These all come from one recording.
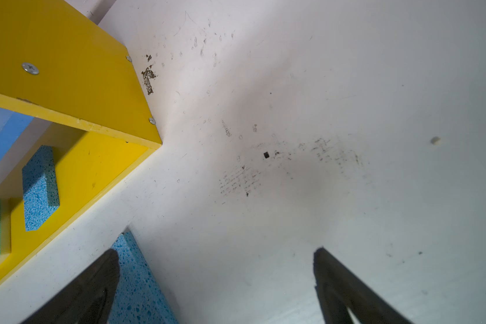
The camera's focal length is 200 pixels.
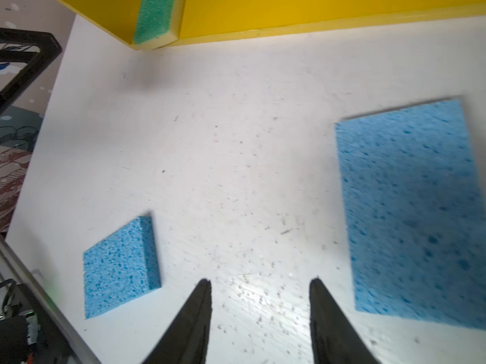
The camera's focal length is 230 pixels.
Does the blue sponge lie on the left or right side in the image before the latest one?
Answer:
Left.
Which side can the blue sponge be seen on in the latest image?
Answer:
Right.
